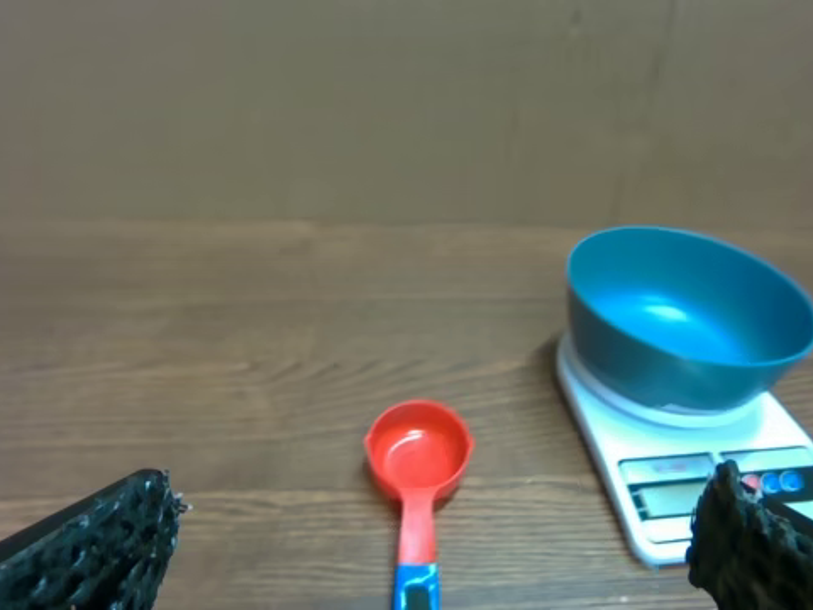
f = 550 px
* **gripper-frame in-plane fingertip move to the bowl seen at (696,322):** right: 205 millimeters / down: 136 millimeters
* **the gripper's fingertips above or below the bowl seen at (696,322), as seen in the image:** below
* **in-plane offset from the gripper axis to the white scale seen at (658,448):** right: 141 millimeters / down: 171 millimeters
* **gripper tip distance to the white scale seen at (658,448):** 308 millimeters
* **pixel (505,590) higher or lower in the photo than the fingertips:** lower
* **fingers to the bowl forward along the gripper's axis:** 323 millimeters
